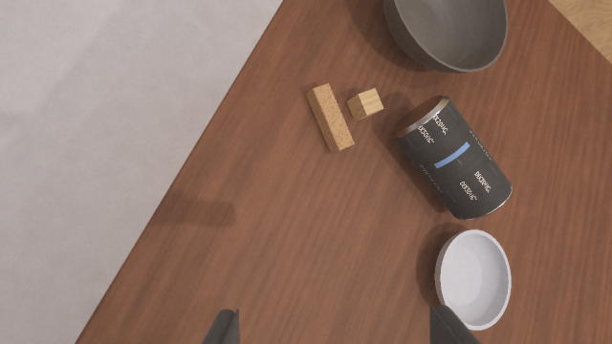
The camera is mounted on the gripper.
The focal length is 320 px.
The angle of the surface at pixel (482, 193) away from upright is 55 degrees.
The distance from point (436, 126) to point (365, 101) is 71 mm.
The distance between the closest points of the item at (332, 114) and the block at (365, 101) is 23 mm.
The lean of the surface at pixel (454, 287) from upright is 90 degrees.
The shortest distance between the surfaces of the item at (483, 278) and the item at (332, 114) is 144 mm.
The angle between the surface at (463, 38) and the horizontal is 46 degrees.
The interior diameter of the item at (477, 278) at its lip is 94 mm.
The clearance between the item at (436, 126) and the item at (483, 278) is 12 mm.
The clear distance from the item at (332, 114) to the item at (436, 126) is 46 mm.
